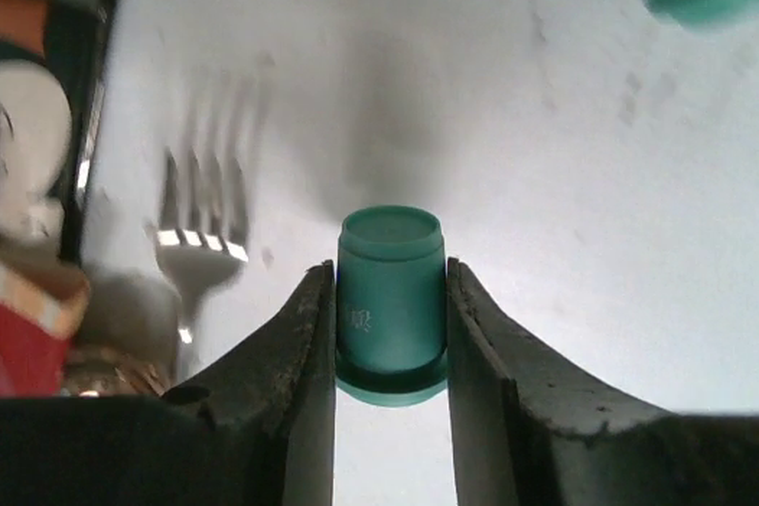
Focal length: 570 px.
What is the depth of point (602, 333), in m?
0.198
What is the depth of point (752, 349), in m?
0.203
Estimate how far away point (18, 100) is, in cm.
13.4
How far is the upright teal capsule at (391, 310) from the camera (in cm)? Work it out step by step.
True size ≈ 4.5 cm
Edges: (391, 206), (391, 405)
Apparent size = 405 − 206 = 199 px
Depth = focal length × true size / apparent size = 570 × 4.5 / 199 = 12.9 cm
